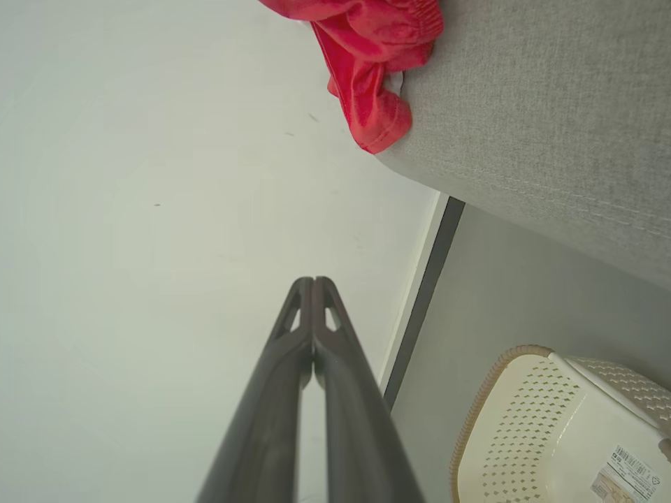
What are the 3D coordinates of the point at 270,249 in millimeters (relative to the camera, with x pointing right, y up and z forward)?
(-127, 3, 660)

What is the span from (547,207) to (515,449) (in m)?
0.445

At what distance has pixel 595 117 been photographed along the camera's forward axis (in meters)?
0.142

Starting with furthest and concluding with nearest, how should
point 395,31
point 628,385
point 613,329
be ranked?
point 613,329, point 628,385, point 395,31

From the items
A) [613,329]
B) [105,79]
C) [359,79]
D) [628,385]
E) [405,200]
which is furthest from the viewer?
[405,200]

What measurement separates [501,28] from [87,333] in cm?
78.8

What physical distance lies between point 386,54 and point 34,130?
0.565m

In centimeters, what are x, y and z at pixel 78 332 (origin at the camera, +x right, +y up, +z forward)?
(-50.7, -16.0, 63.8)

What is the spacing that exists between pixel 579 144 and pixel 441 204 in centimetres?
54.1

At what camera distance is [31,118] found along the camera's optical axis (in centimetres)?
49.7

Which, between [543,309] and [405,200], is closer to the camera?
[543,309]

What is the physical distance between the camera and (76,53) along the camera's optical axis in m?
0.482

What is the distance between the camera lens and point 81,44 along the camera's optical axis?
1.572ft

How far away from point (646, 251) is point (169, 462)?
103.3 centimetres

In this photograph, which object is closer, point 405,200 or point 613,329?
point 613,329

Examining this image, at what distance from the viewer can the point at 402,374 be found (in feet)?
2.819

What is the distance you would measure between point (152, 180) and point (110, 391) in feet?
1.586

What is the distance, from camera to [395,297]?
76.2 cm

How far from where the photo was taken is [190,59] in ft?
1.702

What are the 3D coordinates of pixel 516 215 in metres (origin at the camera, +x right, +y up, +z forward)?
(0.124, 0.024, 0.237)

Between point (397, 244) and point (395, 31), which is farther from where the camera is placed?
point (397, 244)

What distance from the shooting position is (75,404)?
2.275 feet

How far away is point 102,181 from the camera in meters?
0.552
